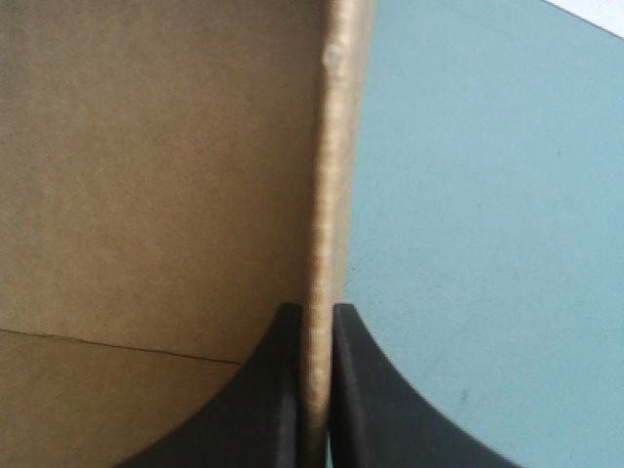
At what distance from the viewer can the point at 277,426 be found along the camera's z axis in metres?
0.07

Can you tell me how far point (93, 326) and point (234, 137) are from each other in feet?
0.33

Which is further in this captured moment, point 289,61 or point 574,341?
point 574,341

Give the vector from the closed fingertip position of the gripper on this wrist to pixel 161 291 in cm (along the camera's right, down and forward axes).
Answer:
(-6.2, 0.0, 7.5)

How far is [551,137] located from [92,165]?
14.68 inches

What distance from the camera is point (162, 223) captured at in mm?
190

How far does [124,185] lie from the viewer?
187 mm

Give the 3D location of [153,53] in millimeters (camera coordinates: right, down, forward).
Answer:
(-56, -57, 174)

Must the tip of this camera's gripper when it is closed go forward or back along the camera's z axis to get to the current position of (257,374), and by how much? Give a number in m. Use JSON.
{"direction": "back", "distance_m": 0.037}

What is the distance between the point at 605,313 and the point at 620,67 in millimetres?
225

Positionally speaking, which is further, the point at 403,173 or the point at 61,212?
the point at 403,173

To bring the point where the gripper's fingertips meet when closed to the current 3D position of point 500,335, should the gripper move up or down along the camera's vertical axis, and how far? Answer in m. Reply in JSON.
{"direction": "down", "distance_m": 0.062}

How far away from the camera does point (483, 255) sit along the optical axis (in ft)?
1.26

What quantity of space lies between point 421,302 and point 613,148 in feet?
0.73

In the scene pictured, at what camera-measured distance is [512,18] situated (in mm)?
443

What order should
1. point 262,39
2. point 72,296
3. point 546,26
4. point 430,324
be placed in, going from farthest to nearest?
point 546,26
point 430,324
point 72,296
point 262,39

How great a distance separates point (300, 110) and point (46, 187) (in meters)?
0.10

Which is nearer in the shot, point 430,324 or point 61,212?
point 61,212

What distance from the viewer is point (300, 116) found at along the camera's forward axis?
6.81 inches

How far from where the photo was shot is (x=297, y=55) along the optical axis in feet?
0.55

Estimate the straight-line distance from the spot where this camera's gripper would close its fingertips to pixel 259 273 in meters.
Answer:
0.07

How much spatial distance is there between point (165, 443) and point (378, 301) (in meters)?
0.31

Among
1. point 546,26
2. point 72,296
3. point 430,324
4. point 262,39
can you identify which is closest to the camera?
point 262,39

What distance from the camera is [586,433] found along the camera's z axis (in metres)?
0.35

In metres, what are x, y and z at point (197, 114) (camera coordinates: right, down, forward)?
(-0.042, -0.036, 0.178)

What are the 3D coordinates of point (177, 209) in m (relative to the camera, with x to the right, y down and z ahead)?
(-0.052, -0.001, 0.187)

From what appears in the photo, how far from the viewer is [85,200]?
0.19 meters
